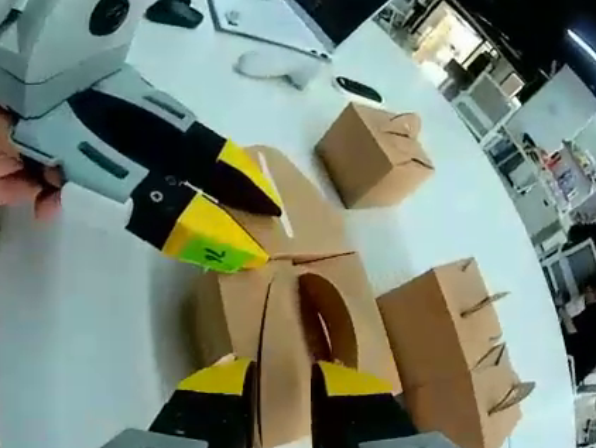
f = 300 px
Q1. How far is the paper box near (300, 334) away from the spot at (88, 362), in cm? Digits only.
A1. 14.1

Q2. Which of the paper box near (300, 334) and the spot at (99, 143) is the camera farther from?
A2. paper box near (300, 334)

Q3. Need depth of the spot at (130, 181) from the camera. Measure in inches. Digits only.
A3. 4.2

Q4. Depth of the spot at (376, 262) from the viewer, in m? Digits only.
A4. 0.325

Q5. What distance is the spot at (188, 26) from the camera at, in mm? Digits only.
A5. 393

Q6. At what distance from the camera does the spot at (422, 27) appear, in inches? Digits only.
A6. 153.4

